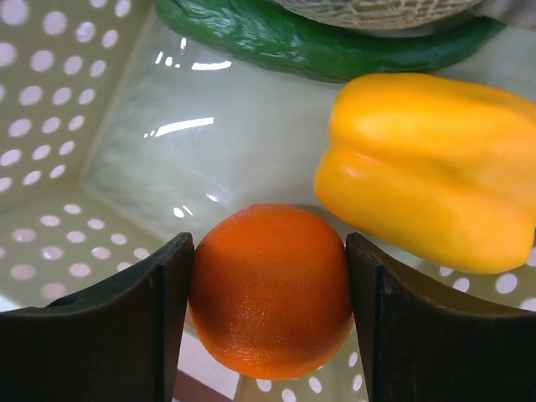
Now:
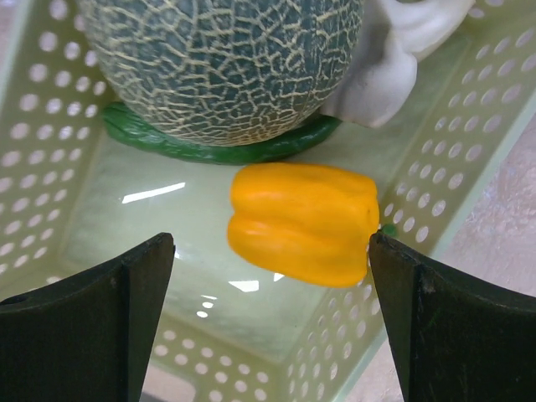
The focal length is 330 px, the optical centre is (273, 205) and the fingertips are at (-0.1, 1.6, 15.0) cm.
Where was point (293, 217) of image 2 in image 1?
[440, 161]
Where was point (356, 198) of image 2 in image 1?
out of view
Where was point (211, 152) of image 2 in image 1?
[306, 51]
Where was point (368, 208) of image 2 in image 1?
out of view
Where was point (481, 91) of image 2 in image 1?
out of view
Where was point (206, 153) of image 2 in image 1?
[298, 54]
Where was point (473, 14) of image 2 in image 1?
out of view
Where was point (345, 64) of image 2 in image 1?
out of view
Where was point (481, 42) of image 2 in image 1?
out of view
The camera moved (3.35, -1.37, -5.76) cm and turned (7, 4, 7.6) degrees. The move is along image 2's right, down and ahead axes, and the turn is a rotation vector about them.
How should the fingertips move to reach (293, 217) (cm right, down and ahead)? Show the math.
Same point in image 1: (440, 161)
Lens distortion: small
Corrected for the turn = (440, 161) rotated by (-7, -4, -7.6) degrees = (406, 183)
Parallax in x = 406 - 293 = 113 px
Pixels from centre = 406 - 273 = 133 px
Depth = (focal length * move right - pixels from centre * move ahead) / parallax = (330 * 3.35 - 133 * (-5.76)) / 113 = (1105.5 - (-766.08)) / 113 = 1871.58 / 113 = 16.6 cm
Right of the camera = (x - centre x) * depth / focal length = (293 - 273) * 16.6 / 330 = 1.0 cm
Down from the camera = (y - centre y) * depth / focal length = (217 - 205) * 16.6 / 330 = 0.6 cm
Offset = (right, down, depth) - fingertips = (1.0, 0.6, 16.6) - (-0.1, 1.6, 15.0) = (1.1, -1.0, 1.6) cm
Between the fingers? no
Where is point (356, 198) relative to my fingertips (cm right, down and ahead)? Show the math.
Same point in image 1: out of view, so can't triangulate
Depth: about 15.8 cm
Right of the camera = (x - centre x) * depth / focal length = (356 - 273) * 15.8 / 330 = 4.0 cm
Down from the camera = (y - centre y) * depth / focal length = (198 - 205) * 15.8 / 330 = -0.3 cm
Offset = (right, down, depth) - fingertips = (4.0, -0.3, 15.8) - (-0.1, 1.6, 15.0) = (4.1, -1.9, 0.8) cm
Between the fingers? no
